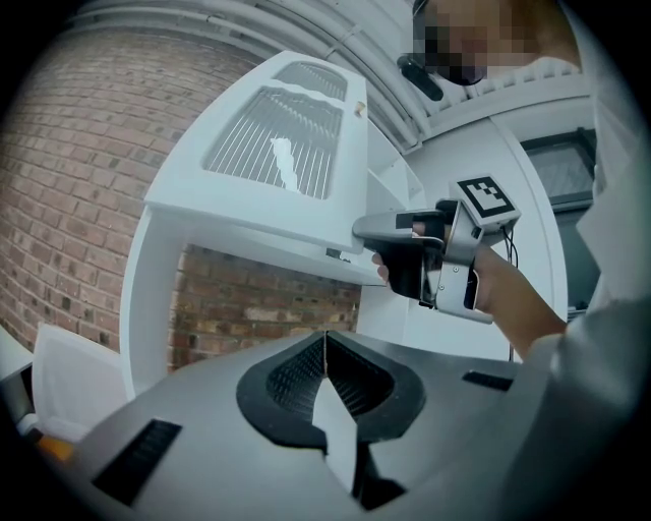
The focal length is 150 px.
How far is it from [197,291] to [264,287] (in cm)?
21.9

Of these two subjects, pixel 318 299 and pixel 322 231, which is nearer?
pixel 322 231

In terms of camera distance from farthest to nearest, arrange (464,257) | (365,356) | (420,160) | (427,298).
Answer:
(420,160) > (427,298) > (464,257) > (365,356)

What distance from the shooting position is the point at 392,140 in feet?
3.651

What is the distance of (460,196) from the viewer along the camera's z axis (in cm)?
12.1

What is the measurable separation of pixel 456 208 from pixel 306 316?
61.2 cm

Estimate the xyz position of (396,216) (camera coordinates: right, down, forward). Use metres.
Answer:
(0.079, -0.047, 0.160)

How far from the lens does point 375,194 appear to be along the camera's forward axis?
21.52 inches

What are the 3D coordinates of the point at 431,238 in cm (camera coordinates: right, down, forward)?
(11.0, -2.0, 13.9)

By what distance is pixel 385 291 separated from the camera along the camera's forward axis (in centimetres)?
60.9

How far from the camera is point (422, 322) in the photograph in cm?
66.8

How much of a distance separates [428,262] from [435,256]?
0.038 ft

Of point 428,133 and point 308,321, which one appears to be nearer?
point 308,321

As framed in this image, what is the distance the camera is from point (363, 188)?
0.726 feet

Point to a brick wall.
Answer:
(82,184)

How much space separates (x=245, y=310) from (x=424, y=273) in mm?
516

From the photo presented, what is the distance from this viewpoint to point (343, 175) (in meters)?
0.211

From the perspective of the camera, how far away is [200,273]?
391 mm
